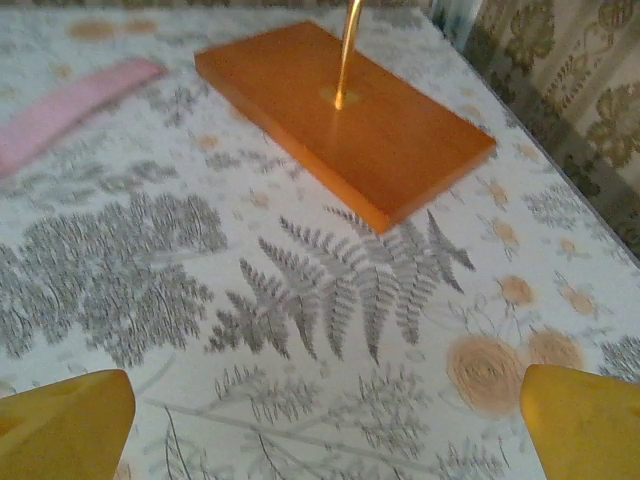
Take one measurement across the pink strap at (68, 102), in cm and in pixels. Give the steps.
Physical size ≈ 2.6 cm
Edge pixels: (59, 87), (80, 121)
Size in pixels = √((80 - 59)² + (121 - 87)²) = 40 px
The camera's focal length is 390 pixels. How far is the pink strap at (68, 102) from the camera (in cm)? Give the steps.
Depth = focal length · physical size / size in pixels = 390 · 2.6 / 40 = 25.4 cm
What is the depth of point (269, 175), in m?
0.259
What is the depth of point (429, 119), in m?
0.286
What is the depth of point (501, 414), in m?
0.182
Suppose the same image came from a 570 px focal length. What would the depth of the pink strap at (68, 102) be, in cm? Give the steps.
Depth = focal length · physical size / size in pixels = 570 · 2.6 / 40 = 37.0 cm
